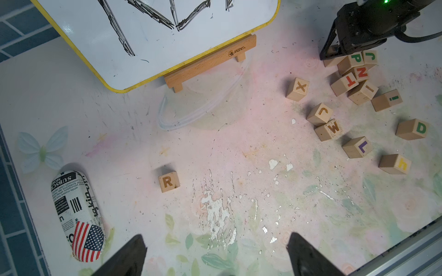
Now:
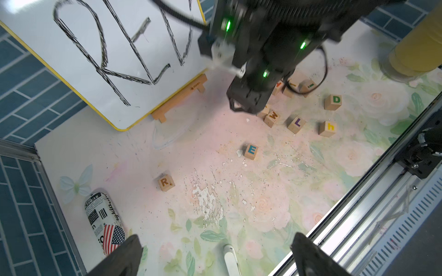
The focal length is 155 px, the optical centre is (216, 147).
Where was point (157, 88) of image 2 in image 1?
[181, 38]
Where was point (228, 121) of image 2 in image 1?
[268, 116]
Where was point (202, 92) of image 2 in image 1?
[240, 62]
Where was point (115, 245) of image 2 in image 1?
[90, 251]
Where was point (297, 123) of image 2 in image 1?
[361, 147]
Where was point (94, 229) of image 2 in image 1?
[62, 222]
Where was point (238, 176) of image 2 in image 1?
[264, 195]
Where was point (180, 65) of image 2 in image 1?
[225, 9]
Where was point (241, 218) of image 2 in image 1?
[257, 249]
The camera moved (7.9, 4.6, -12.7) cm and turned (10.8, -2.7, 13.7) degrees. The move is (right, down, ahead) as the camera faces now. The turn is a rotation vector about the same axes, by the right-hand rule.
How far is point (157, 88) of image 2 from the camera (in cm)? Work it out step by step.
Match in image 1: (181, 38)
Lens distortion: small, but non-square pixels can throw off triangulation
Estimated depth ≈ 41.8 cm
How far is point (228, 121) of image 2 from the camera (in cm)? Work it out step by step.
Match in image 1: (268, 116)
Lens distortion: small
With the camera's turn undone = (268, 116) rotated by (-10.8, 2.7, -13.7) degrees = (269, 133)
Disparity in x = 269 - 228 = 41 px
Pixels from centre = 269 - 216 = 53 px
Depth = (focal length * move right - pixels from centre * move ahead) / disparity = (155 * 7.9 - 53 * (-12.7)) / 41 = (1224.5 - (-673.1)) / 41 = 1897.6 / 41 = 46.3 cm
